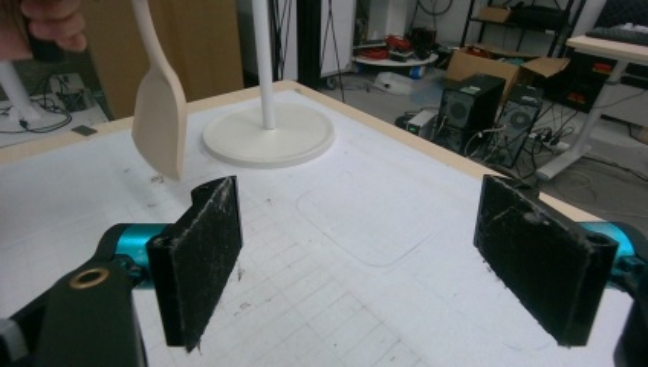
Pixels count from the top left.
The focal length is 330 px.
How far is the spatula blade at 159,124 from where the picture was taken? It's 308mm away.
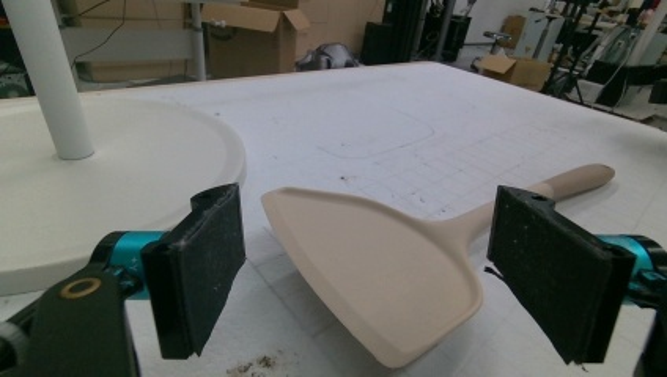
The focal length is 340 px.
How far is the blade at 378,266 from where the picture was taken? It's 153mm away.
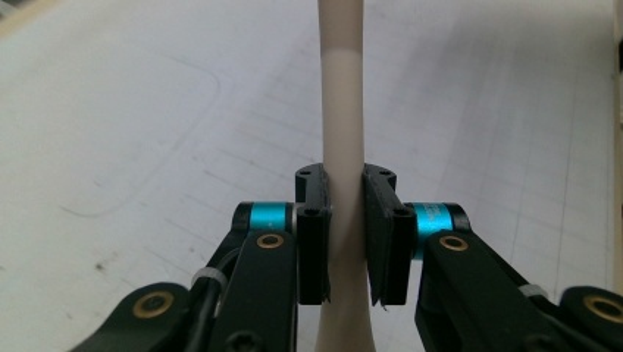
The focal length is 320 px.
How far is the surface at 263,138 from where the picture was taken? It's 228mm away.
